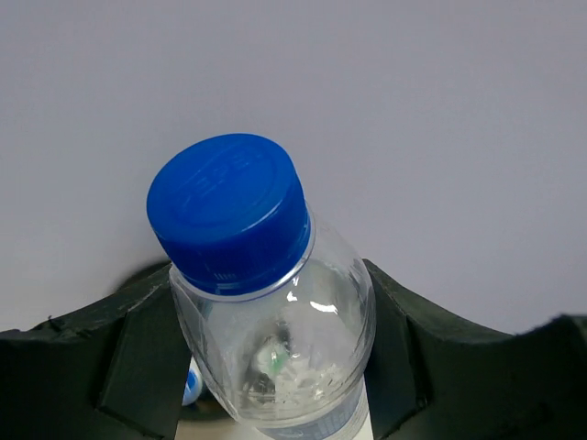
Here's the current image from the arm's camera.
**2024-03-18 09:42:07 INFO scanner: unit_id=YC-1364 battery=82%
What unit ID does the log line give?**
YC-1364

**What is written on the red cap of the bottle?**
The cap is blue rather than red, and no writing can be made out on it.

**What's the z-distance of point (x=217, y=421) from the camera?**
31.1 centimeters

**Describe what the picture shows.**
A clear plastic bottle with a blue cap is held by a black gripper in front of a plain, pale grey background.

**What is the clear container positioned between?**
The two black gripper fingers

